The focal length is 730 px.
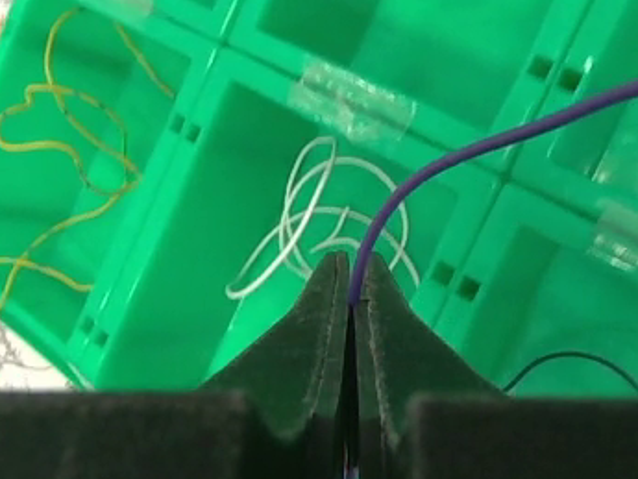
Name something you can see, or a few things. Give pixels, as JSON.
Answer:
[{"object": "blue-violet cable", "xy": [601, 102]}, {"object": "yellow cable", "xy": [47, 139]}, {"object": "black cable", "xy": [572, 356]}, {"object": "white cable", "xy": [306, 213]}]

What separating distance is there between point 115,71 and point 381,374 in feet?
1.09

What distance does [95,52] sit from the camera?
1.192 ft

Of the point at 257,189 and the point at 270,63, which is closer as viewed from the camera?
the point at 270,63

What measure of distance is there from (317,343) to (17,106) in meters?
0.28

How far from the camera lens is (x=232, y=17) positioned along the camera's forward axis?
10.69 inches

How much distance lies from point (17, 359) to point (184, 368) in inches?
5.50

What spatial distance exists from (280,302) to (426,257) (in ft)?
0.25

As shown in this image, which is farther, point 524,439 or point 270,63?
point 270,63

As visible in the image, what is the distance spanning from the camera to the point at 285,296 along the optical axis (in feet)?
1.12

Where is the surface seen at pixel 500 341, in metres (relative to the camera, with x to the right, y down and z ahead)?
(0.067, 0.037, 0.269)

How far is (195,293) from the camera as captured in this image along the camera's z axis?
1.045 feet

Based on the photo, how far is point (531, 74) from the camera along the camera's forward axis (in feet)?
0.72

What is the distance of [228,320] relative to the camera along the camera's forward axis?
353mm

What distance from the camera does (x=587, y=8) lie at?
0.21 m

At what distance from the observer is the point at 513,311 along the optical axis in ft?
0.88

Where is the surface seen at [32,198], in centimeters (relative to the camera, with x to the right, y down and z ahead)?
(-14.7, -2.1, 38.0)

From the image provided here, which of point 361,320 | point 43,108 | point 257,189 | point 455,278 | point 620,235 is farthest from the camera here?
point 43,108
